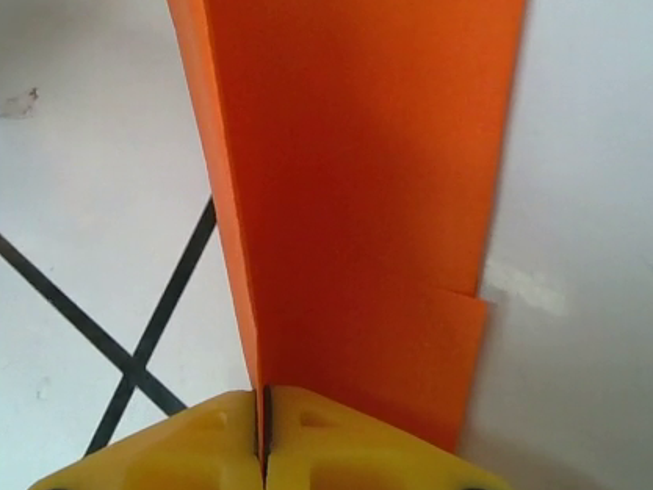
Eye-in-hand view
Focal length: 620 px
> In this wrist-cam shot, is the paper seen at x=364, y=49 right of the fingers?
Yes
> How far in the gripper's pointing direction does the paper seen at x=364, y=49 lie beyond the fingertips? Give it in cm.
The paper seen at x=364, y=49 is 3.2 centimeters ahead.
